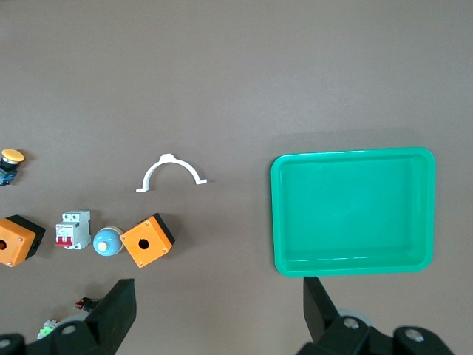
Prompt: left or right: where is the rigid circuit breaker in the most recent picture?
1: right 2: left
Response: 2

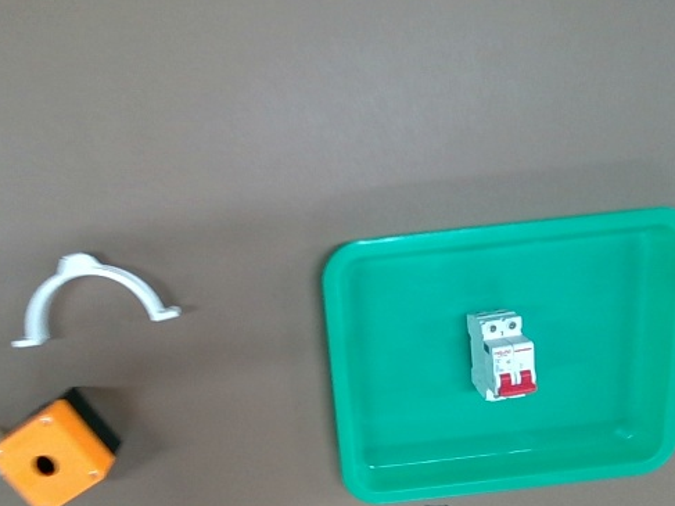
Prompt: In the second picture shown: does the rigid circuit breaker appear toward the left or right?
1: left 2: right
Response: 2

